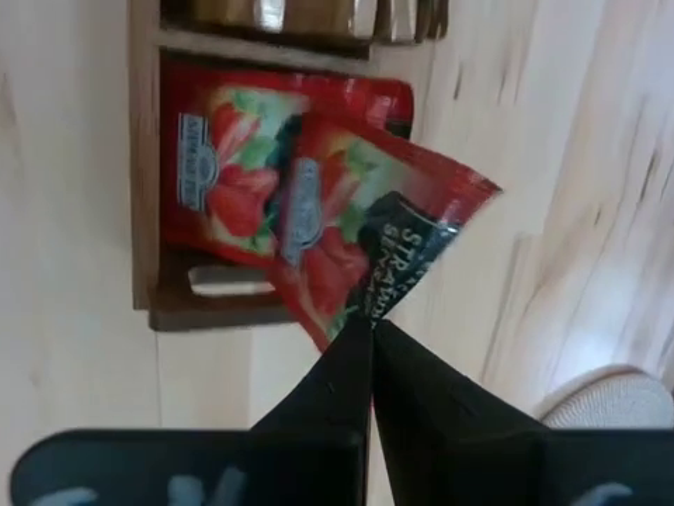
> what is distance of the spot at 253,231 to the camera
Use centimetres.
14.9 cm
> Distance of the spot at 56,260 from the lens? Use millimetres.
175 mm
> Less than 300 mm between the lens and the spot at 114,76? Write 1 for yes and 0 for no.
1
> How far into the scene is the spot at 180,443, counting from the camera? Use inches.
1.4 in
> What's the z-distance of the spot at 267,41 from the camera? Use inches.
5.2 in
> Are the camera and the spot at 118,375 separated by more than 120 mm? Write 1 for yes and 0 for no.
1
